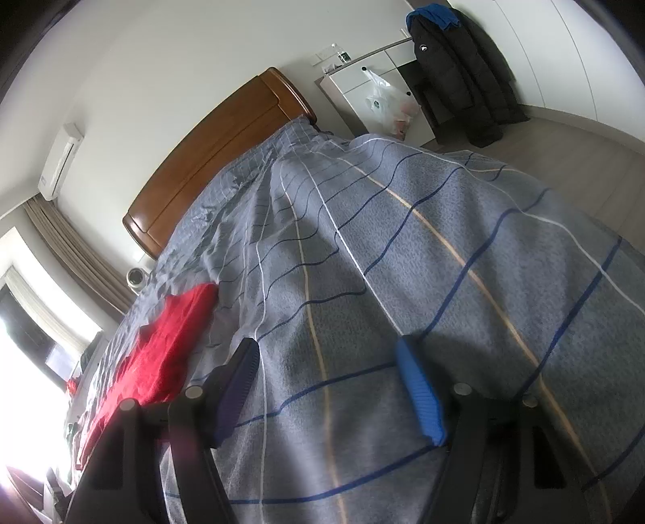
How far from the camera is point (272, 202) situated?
0.380 metres

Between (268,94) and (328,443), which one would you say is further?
(268,94)

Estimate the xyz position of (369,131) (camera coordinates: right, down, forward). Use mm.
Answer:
(259, -869, 1295)

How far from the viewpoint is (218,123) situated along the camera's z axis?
55.39 inches

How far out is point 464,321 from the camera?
0.315ft

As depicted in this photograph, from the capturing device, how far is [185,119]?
1388 mm

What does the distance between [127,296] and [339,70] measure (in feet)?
9.115

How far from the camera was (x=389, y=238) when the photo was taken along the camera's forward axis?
150 millimetres

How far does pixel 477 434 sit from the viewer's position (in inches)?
1.98

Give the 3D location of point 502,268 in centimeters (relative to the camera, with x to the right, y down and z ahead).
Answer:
(7.6, -0.3, 8.7)

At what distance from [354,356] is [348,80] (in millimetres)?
1518

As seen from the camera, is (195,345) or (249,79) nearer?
(195,345)

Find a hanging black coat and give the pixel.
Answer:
(464, 69)

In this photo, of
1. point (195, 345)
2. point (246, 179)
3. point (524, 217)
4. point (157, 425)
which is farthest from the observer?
point (246, 179)

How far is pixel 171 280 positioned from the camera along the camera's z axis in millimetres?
679

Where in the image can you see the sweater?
(161, 359)

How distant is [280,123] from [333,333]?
173.0cm

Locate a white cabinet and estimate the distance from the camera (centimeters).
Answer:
[367,90], 112.8 centimeters

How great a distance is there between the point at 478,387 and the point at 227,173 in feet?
5.015

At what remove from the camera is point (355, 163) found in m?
0.267
